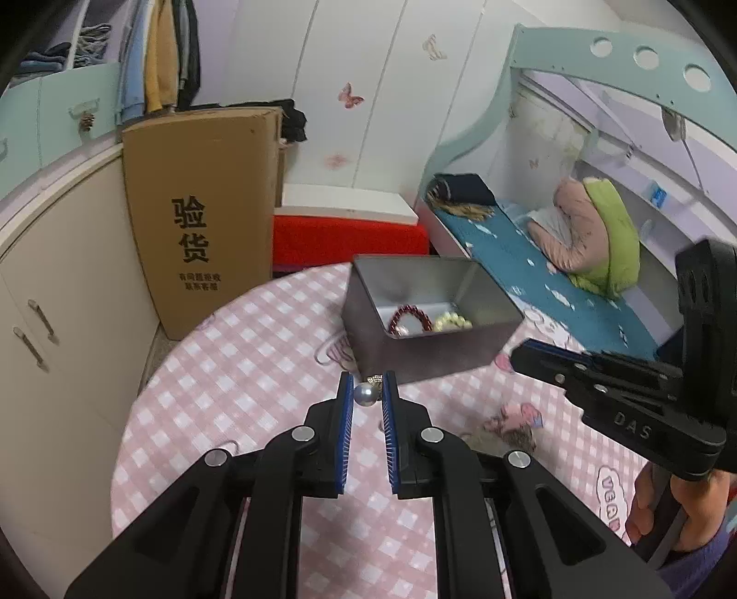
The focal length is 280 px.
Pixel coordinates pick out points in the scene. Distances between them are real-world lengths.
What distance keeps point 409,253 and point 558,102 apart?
1469 millimetres

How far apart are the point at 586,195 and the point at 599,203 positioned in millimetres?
90

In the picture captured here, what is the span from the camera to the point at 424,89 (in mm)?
1123

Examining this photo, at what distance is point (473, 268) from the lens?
29.9 centimetres

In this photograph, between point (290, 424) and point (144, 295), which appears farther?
point (144, 295)

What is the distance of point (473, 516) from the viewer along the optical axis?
0.044 m

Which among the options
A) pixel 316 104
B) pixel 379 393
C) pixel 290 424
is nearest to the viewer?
pixel 379 393

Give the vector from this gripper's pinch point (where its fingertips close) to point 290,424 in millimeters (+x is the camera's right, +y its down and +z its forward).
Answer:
(-59, 51, 63)

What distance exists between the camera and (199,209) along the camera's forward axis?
66.6 centimetres

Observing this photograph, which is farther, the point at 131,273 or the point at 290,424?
the point at 131,273

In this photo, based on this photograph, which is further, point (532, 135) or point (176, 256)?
point (532, 135)

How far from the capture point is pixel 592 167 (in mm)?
1370

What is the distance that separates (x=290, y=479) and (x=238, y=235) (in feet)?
2.762

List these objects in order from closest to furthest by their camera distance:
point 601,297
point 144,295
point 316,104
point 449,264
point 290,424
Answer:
point 290,424, point 449,264, point 144,295, point 316,104, point 601,297

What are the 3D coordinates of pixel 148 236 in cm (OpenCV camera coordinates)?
(-69.1, -22.5, 66.8)

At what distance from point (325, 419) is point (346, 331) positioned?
18.7 cm

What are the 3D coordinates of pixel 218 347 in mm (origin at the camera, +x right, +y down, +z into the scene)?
(-134, 34, 226)

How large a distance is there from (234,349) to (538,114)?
1.986 m

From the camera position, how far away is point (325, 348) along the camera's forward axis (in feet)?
0.834

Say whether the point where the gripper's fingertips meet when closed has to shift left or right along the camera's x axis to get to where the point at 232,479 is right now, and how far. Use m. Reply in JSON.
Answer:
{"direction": "left", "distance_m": 0.035}

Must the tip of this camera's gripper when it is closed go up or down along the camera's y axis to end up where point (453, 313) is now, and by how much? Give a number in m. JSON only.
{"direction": "up", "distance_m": 0.029}

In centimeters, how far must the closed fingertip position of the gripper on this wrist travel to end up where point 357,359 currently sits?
11.5

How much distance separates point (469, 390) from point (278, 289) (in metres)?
0.221

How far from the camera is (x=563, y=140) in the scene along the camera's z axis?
1365 millimetres

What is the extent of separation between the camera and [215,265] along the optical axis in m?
0.806

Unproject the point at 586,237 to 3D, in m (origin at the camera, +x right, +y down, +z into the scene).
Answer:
(1.090, -0.358, 1.103)

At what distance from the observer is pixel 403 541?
0.471 ft
